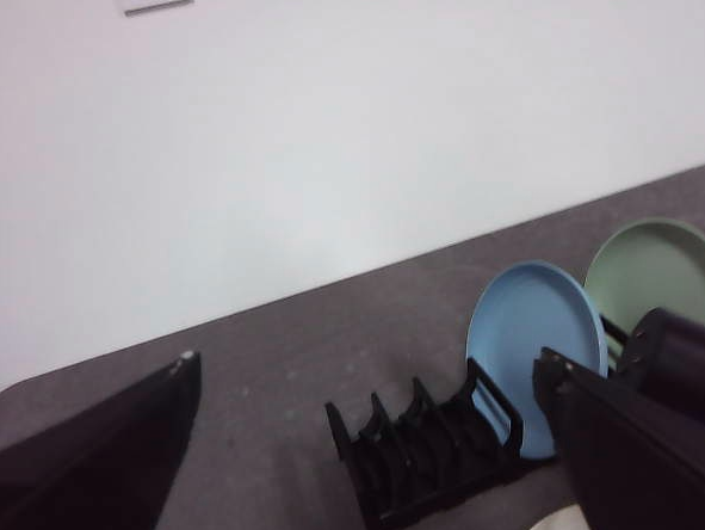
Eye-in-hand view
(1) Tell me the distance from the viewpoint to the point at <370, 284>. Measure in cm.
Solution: I'd estimate 91.3 cm.
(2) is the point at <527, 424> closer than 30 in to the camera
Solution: Yes.
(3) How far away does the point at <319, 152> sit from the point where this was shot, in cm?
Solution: Roughly 83.2 cm.
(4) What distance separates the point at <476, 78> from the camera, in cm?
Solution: It's roughly 84.6 cm from the lens.
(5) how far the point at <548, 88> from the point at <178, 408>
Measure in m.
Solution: ~0.913 m
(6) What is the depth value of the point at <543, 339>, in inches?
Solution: The depth is 22.5 in.
